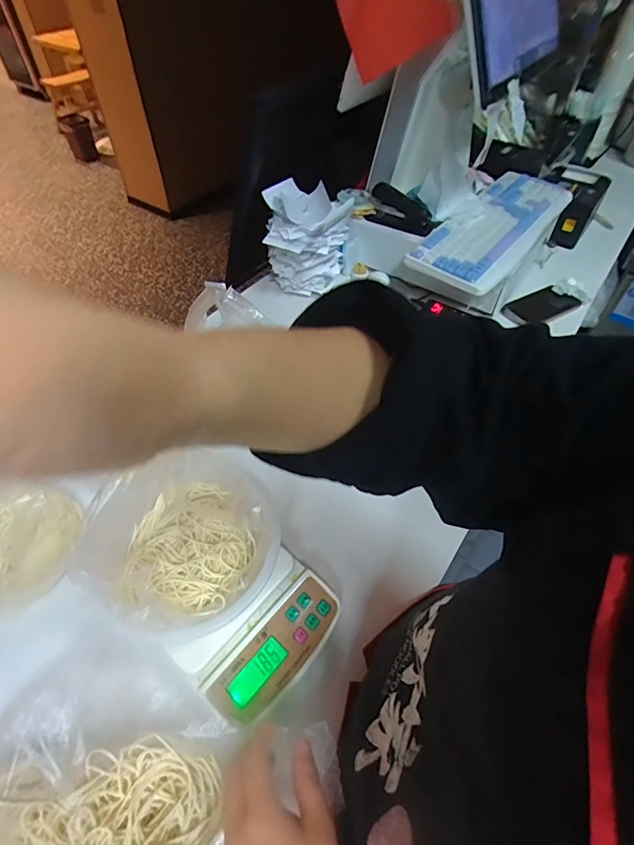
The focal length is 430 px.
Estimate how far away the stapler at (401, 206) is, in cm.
78.1
